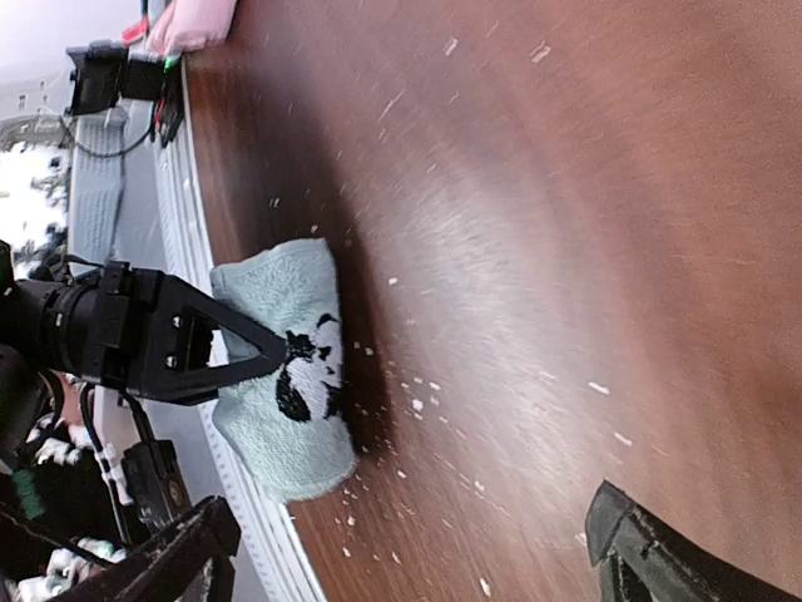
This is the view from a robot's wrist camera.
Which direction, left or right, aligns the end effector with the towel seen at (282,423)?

left

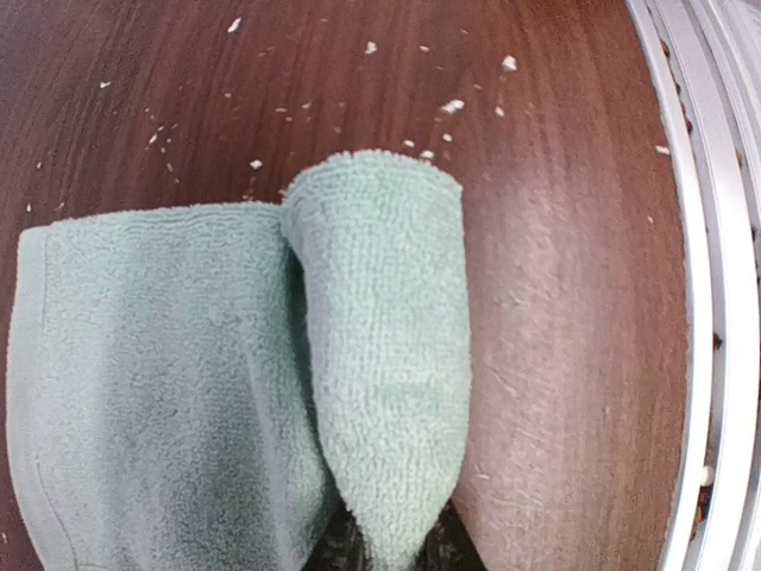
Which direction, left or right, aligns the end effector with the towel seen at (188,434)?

left

